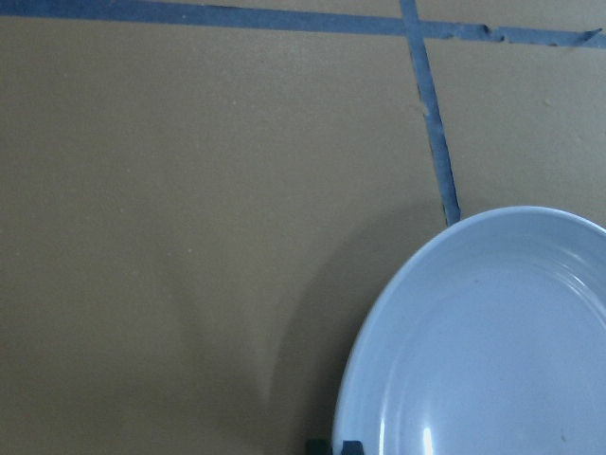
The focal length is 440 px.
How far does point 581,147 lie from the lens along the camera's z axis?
0.250 meters

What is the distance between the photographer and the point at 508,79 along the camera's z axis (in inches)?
9.47

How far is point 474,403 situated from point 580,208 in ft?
0.419

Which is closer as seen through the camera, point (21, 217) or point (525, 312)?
point (21, 217)

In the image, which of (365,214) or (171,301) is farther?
(365,214)

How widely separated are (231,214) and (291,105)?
57 mm

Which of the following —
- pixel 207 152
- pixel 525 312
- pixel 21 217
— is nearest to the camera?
pixel 21 217

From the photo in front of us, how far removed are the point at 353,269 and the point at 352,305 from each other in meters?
0.015

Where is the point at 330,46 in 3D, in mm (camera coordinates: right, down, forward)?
(13, -85, 206)

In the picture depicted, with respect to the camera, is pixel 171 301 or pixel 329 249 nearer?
pixel 171 301

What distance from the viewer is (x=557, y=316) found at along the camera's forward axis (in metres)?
0.213

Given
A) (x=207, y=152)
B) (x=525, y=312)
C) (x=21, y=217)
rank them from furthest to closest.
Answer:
1. (x=525, y=312)
2. (x=207, y=152)
3. (x=21, y=217)

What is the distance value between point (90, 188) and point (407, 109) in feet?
0.477

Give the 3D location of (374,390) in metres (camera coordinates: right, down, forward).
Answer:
(0.028, 0.063, 0.173)

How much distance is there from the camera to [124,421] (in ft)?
0.492

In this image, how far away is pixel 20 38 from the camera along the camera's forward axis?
0.529 ft

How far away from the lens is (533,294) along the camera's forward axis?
0.209 metres

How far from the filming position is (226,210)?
0.175m

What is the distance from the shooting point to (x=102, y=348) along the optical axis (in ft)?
0.499

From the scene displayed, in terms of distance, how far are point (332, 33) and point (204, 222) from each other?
0.110m

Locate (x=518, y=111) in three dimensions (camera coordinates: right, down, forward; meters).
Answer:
(0.117, -0.064, 0.239)

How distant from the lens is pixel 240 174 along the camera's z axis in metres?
0.180

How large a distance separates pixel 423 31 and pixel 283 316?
0.161 meters
